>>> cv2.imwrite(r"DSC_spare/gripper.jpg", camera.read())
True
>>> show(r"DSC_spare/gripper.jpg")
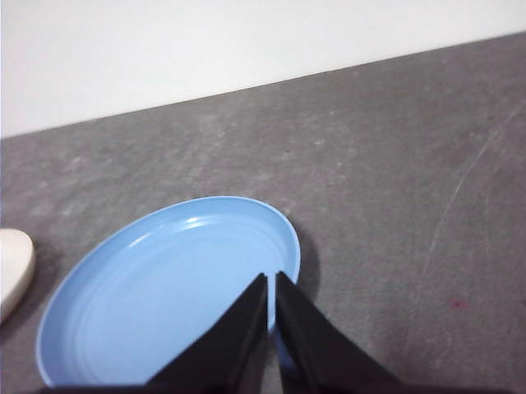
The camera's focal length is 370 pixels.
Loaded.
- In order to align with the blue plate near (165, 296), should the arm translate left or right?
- left
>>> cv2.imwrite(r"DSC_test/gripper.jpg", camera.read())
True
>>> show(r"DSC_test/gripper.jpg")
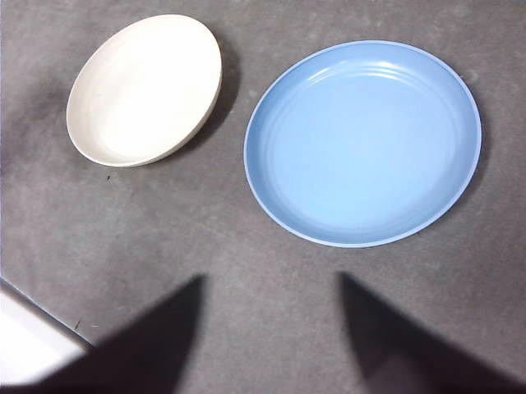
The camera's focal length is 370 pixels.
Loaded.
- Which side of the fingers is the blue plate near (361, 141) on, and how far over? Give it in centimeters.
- right by 8.5 cm
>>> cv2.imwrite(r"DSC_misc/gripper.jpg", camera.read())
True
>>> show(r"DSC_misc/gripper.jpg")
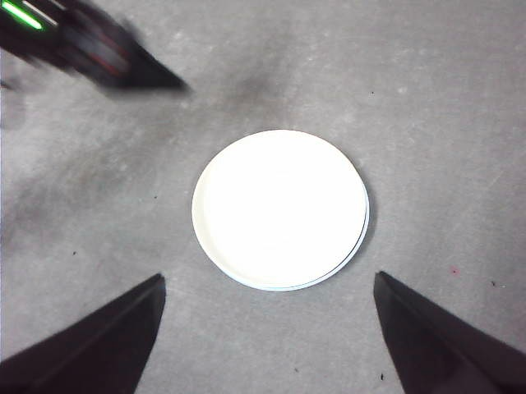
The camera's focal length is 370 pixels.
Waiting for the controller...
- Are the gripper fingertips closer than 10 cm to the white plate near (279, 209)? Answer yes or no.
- no
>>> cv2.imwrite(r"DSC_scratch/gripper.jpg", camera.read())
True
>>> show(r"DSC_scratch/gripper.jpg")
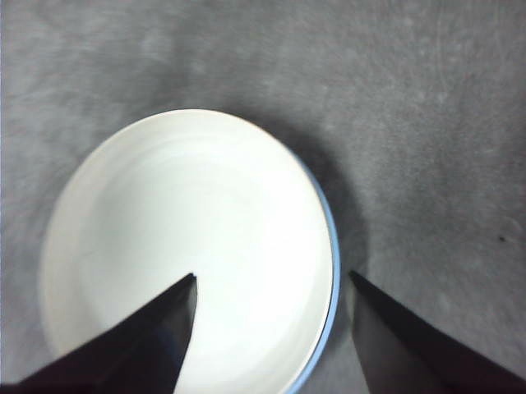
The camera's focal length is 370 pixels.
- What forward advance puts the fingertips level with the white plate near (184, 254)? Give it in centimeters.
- 12.6 cm
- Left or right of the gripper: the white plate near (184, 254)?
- left
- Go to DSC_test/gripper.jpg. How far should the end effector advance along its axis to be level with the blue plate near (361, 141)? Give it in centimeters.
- 23.2 cm
